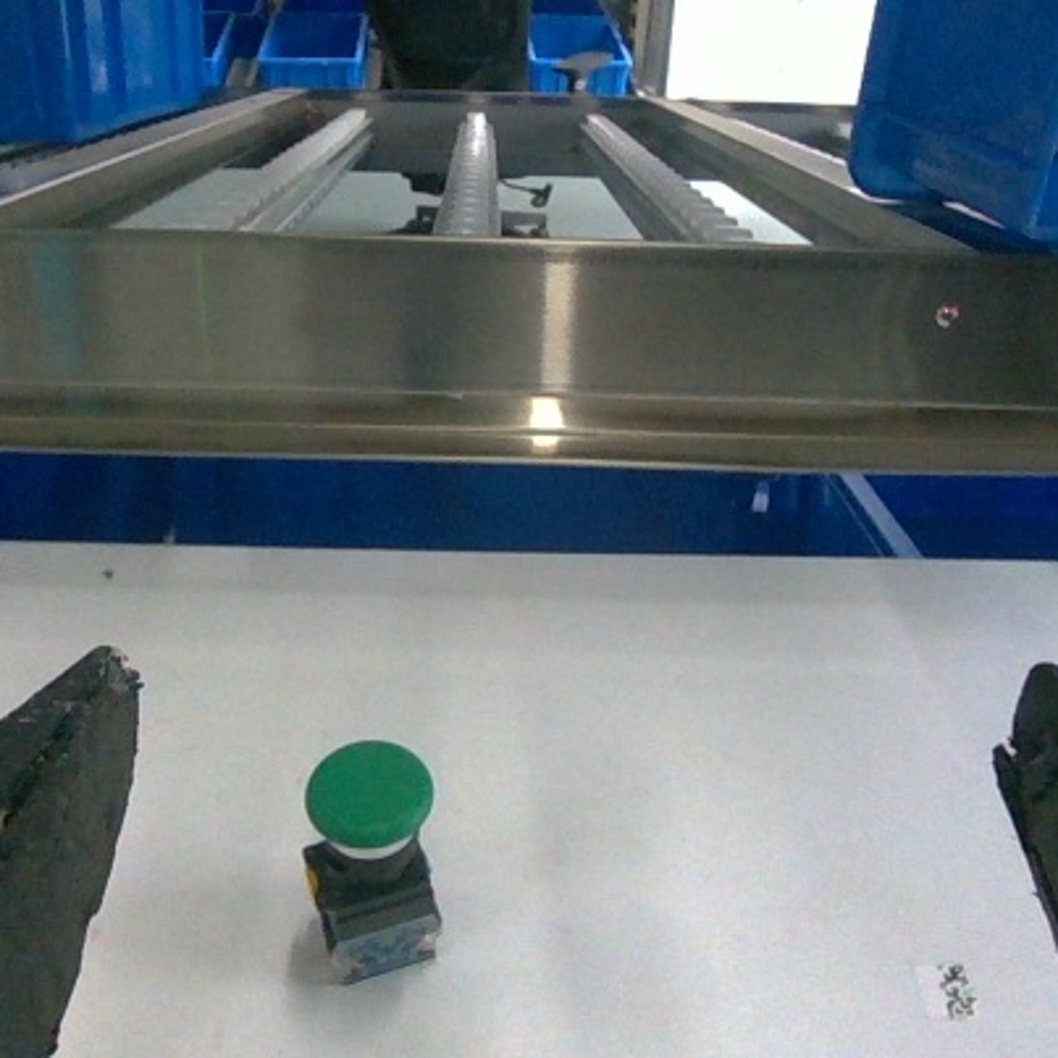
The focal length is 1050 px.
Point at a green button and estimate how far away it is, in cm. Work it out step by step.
Position in the image: (368, 788)
Edge pixels: (305, 795), (431, 795)
Size in the image = 431 - 305 = 126 px
Physical size ≈ 3.7 cm
Depth = focal length × physical size / size in the image = 1050 × 3.7 / 126 = 30.8 cm
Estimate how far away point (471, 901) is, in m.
0.37
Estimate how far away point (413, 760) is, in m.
0.32
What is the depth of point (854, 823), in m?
0.41
